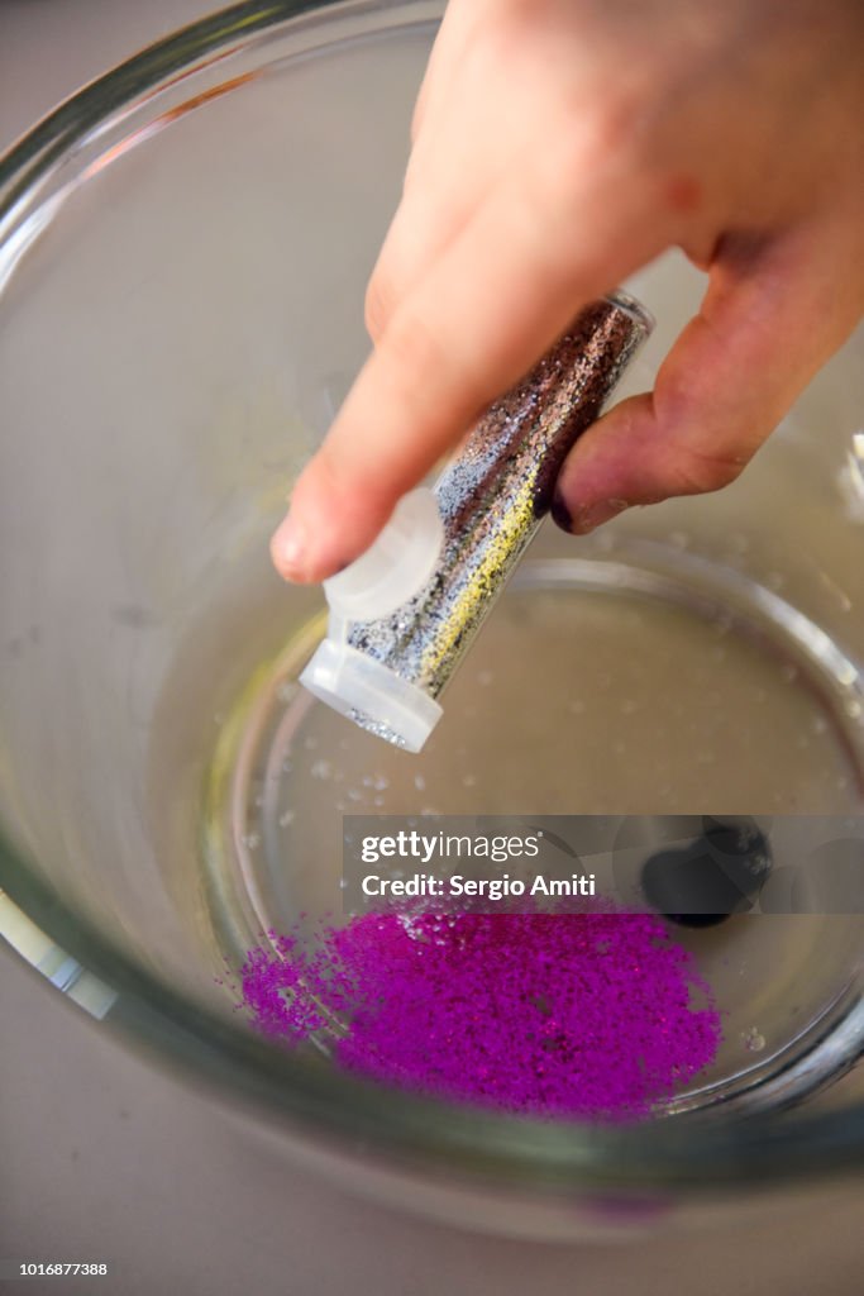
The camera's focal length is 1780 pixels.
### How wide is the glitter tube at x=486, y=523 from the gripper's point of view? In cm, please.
roughly 1.5 centimeters

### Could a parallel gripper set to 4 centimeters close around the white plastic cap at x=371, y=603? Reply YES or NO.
YES

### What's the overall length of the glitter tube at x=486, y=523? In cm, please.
roughly 7.3 centimeters

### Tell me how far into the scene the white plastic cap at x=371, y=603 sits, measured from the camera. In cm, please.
roughly 22.4 centimeters

